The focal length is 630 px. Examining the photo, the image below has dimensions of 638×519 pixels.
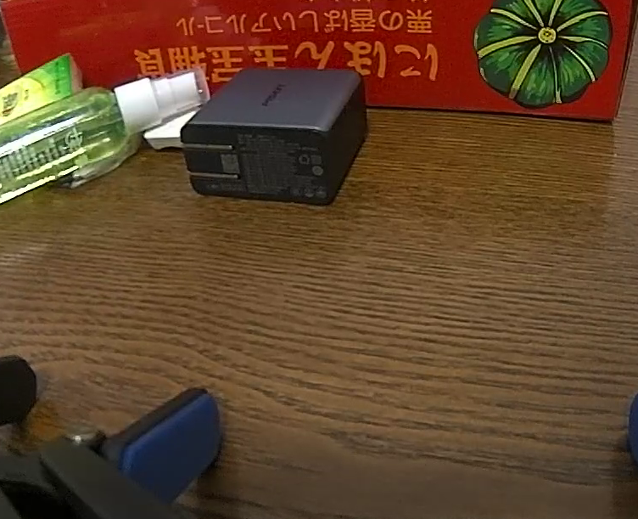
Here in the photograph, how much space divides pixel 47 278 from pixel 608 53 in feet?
0.793

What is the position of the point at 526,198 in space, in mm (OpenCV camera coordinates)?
(76, -22, 222)

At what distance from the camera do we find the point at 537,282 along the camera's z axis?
0.188 m

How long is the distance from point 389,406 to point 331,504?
3.2cm

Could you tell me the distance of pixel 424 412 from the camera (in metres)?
0.157

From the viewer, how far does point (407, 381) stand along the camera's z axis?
0.165 metres

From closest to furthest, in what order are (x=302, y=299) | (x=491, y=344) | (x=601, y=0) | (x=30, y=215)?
(x=491, y=344) → (x=302, y=299) → (x=601, y=0) → (x=30, y=215)

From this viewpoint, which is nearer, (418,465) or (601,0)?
(418,465)

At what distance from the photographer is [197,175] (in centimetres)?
24.1

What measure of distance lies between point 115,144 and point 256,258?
0.328ft

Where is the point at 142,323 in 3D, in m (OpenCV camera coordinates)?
(-0.056, 0.020, 0.195)

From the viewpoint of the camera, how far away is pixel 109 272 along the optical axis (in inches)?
8.50

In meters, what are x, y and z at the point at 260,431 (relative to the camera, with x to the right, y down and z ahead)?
(-0.016, 0.044, 0.159)

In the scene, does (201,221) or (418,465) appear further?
(201,221)

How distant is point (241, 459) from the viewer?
0.499 ft

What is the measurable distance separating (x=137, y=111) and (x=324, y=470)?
7.02 inches

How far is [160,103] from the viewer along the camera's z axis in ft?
0.869

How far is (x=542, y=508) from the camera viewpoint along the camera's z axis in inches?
5.14

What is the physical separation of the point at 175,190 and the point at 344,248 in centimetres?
8.1

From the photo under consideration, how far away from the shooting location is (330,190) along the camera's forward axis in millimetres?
228

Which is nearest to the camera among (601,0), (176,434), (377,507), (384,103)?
(176,434)

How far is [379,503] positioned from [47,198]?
0.199 meters

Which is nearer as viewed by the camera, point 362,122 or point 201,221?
point 201,221
